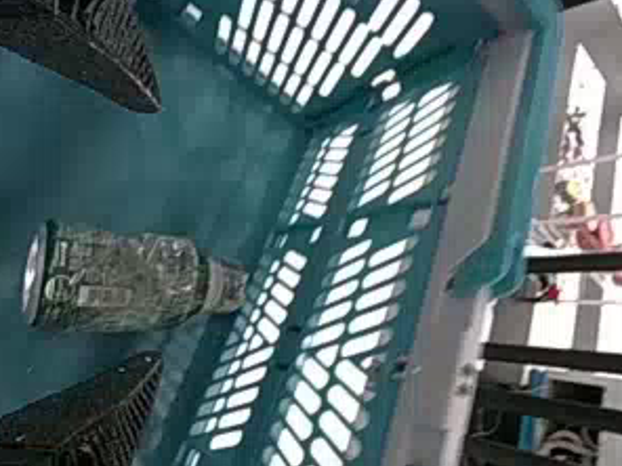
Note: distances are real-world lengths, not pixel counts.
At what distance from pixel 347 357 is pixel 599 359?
1301 mm

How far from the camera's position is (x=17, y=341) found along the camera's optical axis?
0.985 feet

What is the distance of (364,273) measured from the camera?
26.6 centimetres

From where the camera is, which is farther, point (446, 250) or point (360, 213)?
point (360, 213)

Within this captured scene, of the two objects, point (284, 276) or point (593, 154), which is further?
point (593, 154)

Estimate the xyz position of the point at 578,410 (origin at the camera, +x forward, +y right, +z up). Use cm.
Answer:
(100.0, 61.5, -40.8)

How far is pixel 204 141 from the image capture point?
38.3 cm

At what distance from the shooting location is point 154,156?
0.358 meters

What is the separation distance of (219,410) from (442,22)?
11.65 inches

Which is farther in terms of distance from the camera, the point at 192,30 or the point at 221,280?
the point at 192,30

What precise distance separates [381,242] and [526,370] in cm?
197.6

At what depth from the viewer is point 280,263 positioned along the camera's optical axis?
35.6cm

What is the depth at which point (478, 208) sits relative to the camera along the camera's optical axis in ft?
0.715

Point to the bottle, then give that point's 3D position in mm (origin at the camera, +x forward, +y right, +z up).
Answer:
(129, 282), at (273, -105, -29)

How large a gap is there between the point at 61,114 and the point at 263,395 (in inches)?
9.20

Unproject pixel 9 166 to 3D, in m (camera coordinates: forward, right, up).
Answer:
(0.304, -0.192, 0.042)

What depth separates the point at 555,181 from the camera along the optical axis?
1.698 meters

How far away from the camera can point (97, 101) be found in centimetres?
33.7
